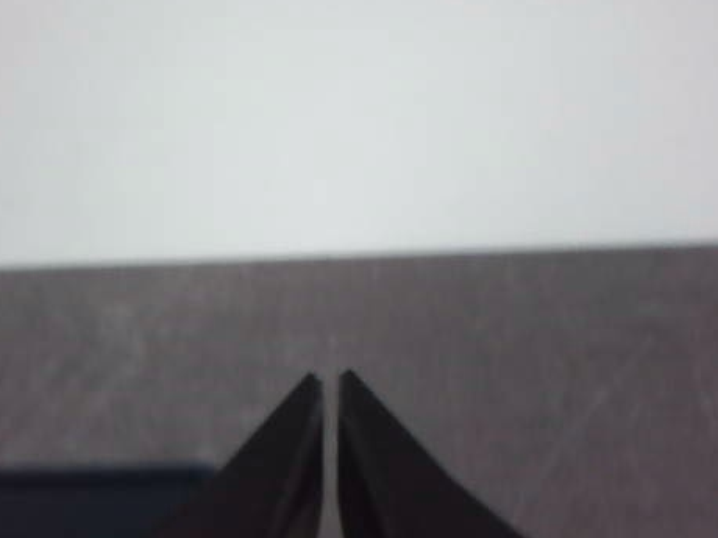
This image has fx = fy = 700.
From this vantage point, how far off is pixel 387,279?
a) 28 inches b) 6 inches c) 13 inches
a

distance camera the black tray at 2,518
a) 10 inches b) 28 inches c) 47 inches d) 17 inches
d

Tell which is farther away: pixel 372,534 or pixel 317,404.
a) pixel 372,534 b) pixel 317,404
b

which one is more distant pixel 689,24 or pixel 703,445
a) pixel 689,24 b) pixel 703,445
a

